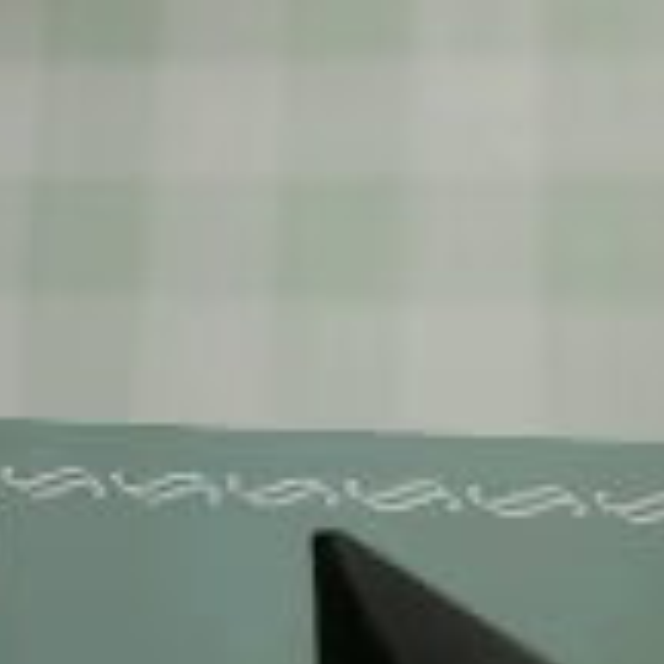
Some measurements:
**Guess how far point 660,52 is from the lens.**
~0.448 meters.

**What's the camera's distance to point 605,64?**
~0.448 meters.

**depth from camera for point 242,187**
~0.445 meters.

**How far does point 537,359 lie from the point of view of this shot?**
~0.431 meters.

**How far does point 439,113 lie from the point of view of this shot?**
~0.447 meters.

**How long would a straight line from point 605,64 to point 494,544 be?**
~0.151 meters.

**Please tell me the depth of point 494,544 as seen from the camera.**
~0.420 meters.

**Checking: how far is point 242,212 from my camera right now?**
~0.444 meters.

